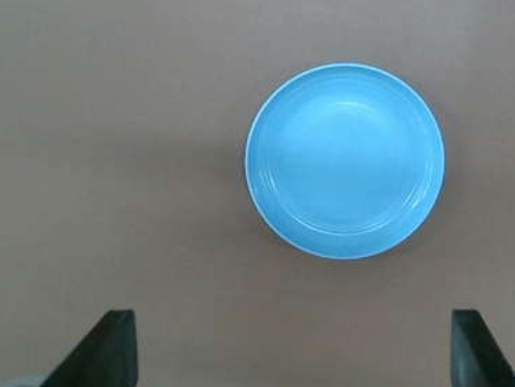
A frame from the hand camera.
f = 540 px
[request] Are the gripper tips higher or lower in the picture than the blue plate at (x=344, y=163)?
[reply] In the picture, the gripper tips appear lower than the blue plate at (x=344, y=163).
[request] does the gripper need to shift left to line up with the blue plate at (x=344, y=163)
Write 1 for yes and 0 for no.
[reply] 0
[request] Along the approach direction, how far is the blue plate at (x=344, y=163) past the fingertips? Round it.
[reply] The blue plate at (x=344, y=163) is 15 inches ahead.
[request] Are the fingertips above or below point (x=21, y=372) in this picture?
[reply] In the picture, the fingertips are above point (x=21, y=372).
